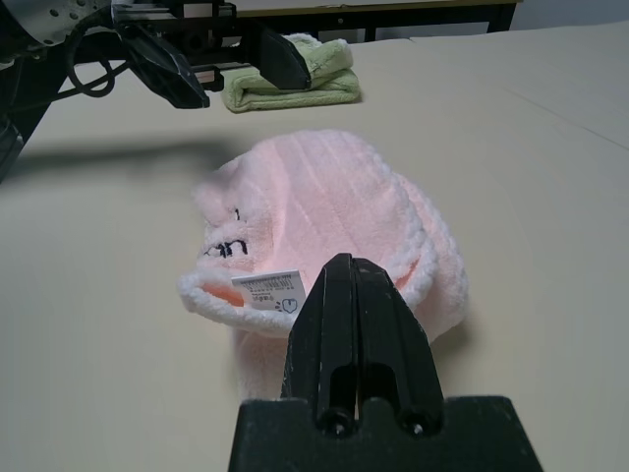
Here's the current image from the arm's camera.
The estimated distance from the surface at <412, 390> to the surface at <486, 417> is 0.6 inches.
The estimated distance from the surface at <129, 373> to the surface at <104, 383> is 0.5 inches.
The estimated distance from the surface at <133, 125> to the surface at <64, 105> is 4.6 inches.
As far as I can tell, the surface at <129, 373> is 7.5 inches from the camera.
As far as I can tell, the surface at <133, 125> is 16.8 inches from the camera.
